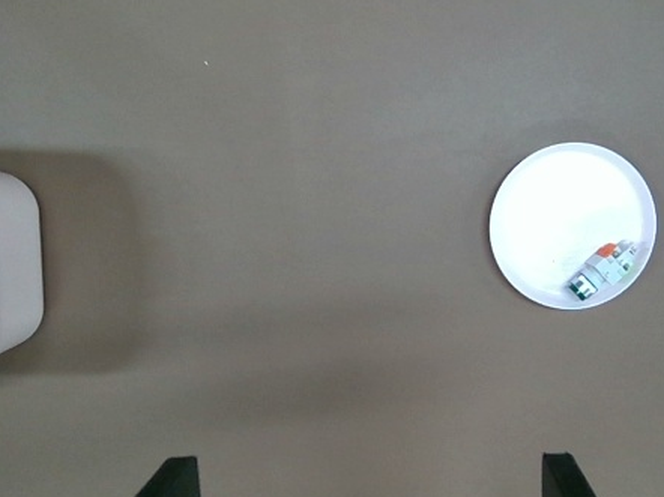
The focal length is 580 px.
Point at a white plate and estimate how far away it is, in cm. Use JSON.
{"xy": [574, 198], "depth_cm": 65.2}
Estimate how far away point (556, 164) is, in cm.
64.7
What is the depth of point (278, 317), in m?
0.670
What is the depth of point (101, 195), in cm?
65.5
